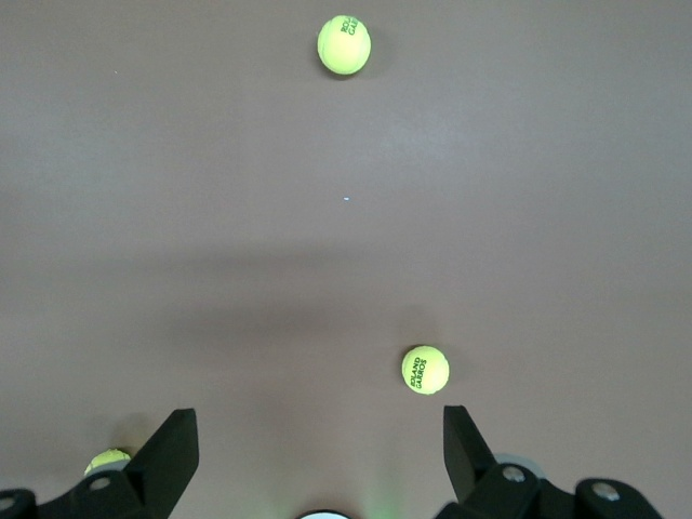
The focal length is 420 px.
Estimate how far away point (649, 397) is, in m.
0.656
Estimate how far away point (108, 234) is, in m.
0.617
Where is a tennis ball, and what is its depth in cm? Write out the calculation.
Location: (344, 38)
Endpoints: (317, 44), (370, 44)
Span in the image = 370 - 317 = 53 px
Actual span ~ 6.7 cm
Depth = focal length * actual span / span in the image = 420 * 6.7 / 53 = 53.1 cm
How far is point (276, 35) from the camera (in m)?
0.566
